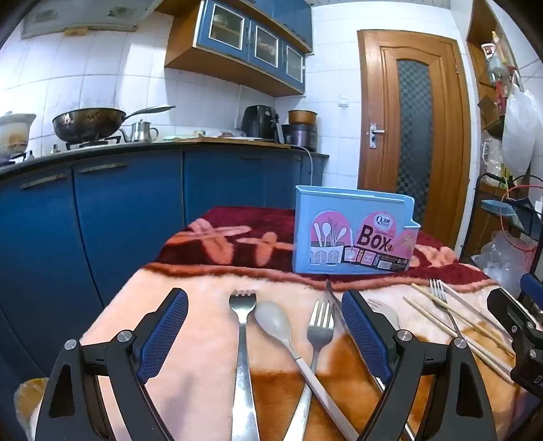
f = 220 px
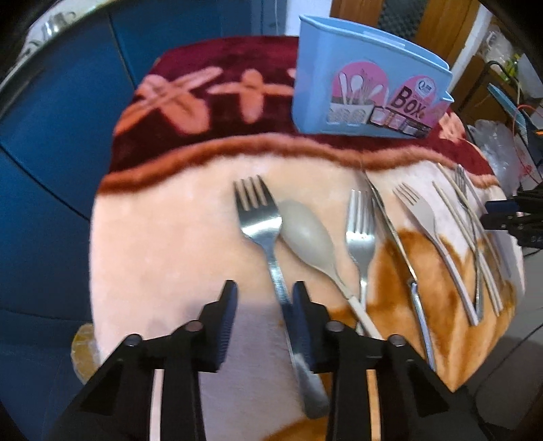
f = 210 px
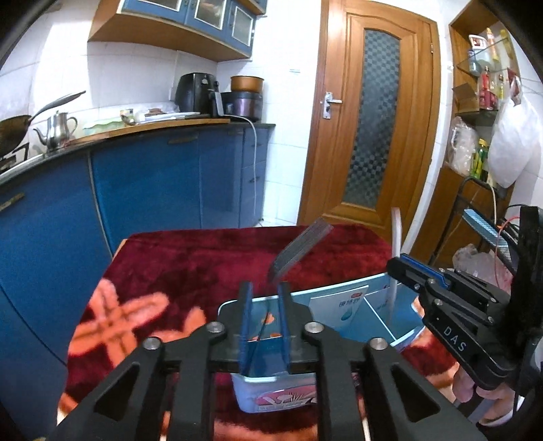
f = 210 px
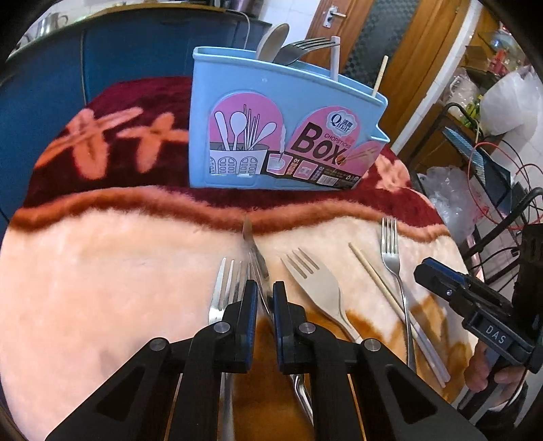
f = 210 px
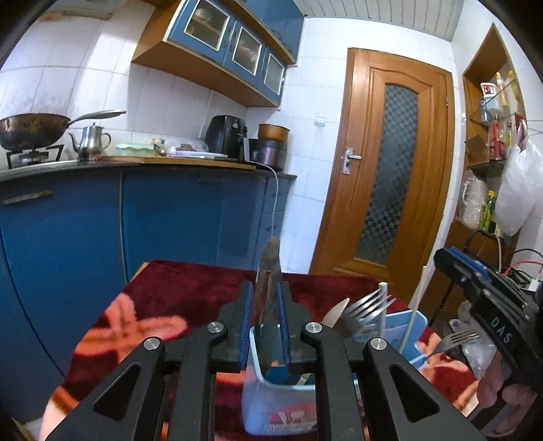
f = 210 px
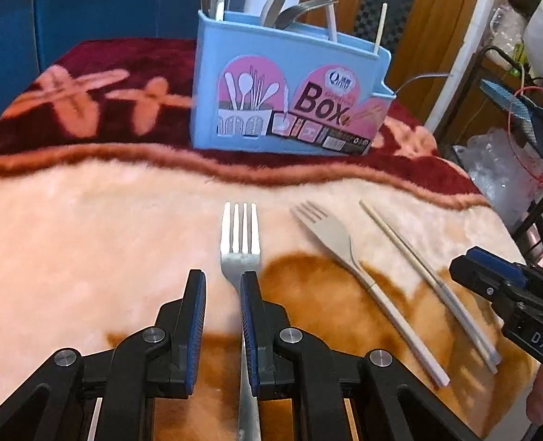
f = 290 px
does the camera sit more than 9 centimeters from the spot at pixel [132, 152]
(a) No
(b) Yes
b
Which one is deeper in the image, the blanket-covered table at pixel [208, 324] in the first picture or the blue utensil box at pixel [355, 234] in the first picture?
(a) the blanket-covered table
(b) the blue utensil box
b
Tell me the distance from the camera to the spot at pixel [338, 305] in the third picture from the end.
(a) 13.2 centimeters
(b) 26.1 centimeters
a
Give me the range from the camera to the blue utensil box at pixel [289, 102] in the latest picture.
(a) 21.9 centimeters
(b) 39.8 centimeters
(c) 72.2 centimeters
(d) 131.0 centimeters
a
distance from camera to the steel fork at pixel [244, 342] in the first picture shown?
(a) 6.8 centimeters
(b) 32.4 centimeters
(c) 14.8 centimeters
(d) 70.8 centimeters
c
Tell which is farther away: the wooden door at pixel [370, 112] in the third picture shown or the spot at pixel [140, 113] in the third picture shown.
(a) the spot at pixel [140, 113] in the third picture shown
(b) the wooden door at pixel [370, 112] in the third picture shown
b
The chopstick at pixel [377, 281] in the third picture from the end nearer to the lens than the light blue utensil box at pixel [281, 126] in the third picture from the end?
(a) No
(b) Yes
a
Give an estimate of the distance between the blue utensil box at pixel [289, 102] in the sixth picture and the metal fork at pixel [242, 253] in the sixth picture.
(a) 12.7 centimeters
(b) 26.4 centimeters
a
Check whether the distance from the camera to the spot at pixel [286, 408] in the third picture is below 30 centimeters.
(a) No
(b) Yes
b
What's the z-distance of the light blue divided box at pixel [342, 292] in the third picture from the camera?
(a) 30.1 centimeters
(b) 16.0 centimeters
b
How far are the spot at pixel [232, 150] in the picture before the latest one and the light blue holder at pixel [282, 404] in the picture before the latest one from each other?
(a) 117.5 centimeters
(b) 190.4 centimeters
a
